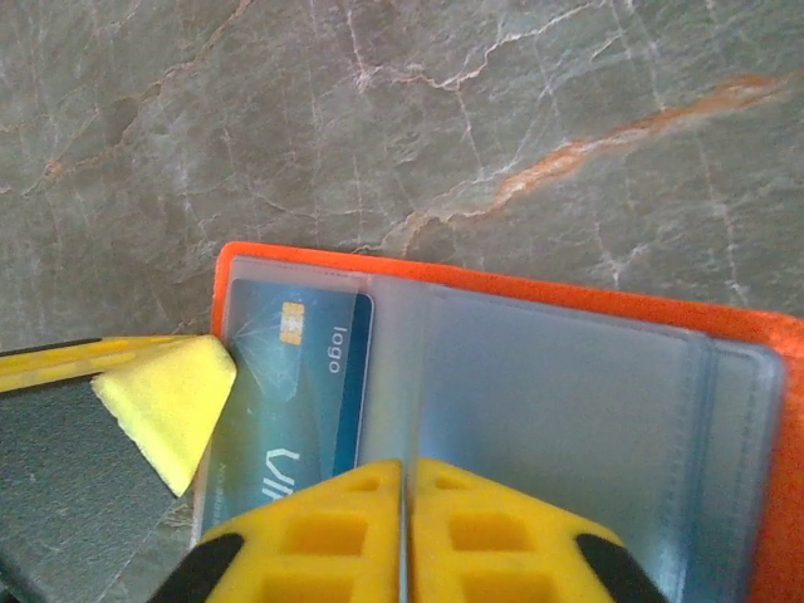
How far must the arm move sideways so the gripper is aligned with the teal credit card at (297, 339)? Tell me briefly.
Probably 3.0 cm to the left.

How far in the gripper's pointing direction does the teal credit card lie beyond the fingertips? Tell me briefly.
4.5 cm in the pointing direction.

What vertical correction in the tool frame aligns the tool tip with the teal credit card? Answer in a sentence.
Move 0.4 cm up.

